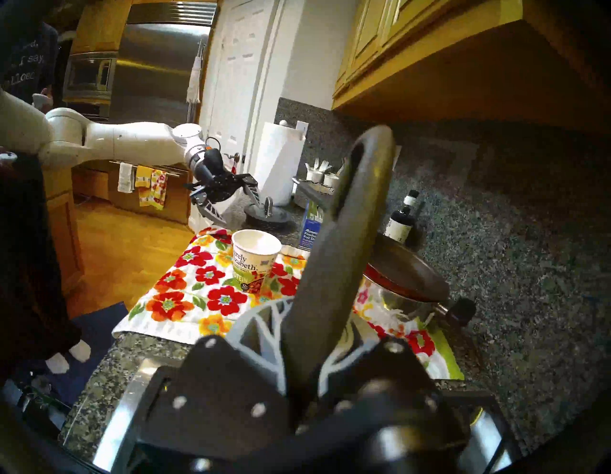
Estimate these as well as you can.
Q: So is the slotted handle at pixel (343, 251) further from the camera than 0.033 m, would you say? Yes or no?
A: Yes.
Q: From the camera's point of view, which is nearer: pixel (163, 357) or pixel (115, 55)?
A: Pixel (163, 357).
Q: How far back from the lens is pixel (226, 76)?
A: 1.64 m.
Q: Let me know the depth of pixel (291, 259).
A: 0.57 m.
